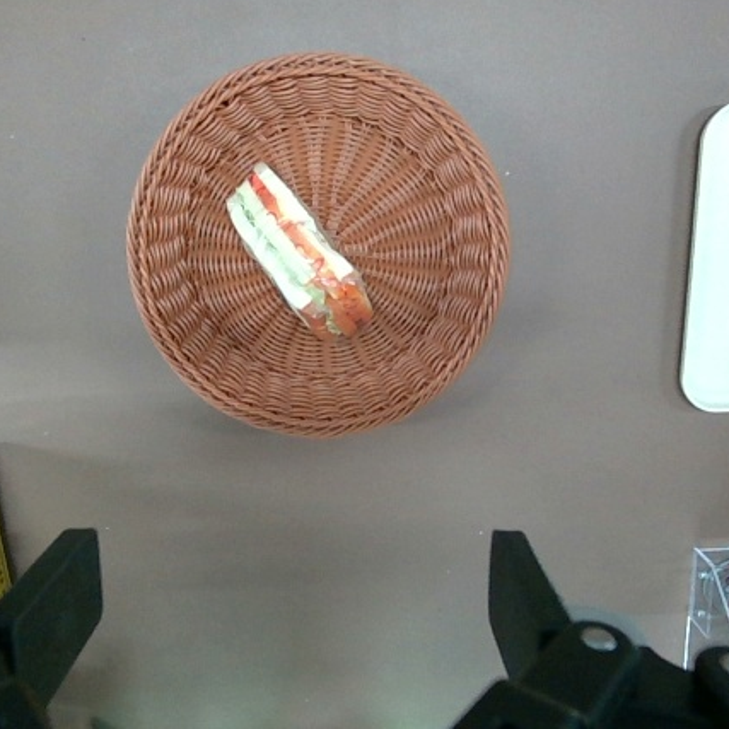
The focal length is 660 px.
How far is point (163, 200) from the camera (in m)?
0.511
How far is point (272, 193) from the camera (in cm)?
49.1
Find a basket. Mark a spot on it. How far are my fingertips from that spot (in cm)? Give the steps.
Where the fingertips would meet: pixel (300, 540), depth ≈ 16.3 cm
Basket: pixel (388, 166), depth ≈ 53.5 cm
Forward = object depth - fingertip depth = 53.5 - 16.3 = 37.2 cm
Right of the fingertips ≈ 4.3 cm
Down from the fingertips ≈ -18.3 cm
Distance = √(forward² + right² + down²) = √(37.2² + 4.3² + (-18.3)²) = 41.7 cm
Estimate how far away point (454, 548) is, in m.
0.622
